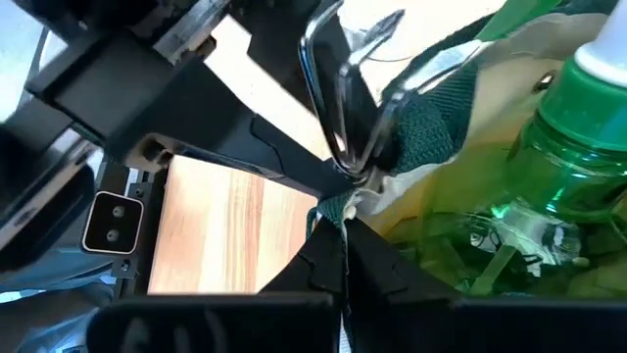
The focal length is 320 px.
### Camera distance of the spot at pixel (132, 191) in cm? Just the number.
27.8

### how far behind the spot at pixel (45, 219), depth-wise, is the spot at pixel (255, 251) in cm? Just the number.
13.4

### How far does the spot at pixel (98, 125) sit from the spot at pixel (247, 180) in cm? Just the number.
18.0

